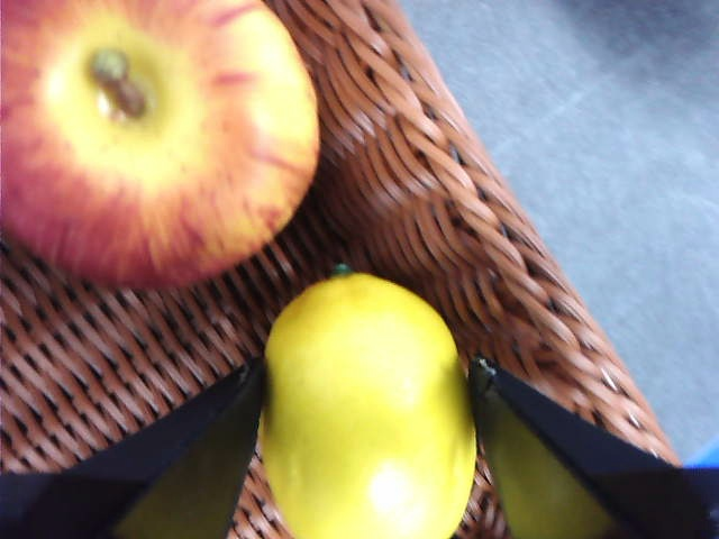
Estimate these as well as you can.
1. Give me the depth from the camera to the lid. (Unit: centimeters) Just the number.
Lid not found
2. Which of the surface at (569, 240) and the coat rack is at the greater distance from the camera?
Can't see any coat rack
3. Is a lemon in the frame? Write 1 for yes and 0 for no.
1
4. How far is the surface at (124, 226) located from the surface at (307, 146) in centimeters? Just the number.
4.0
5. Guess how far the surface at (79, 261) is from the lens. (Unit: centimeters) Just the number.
10.1
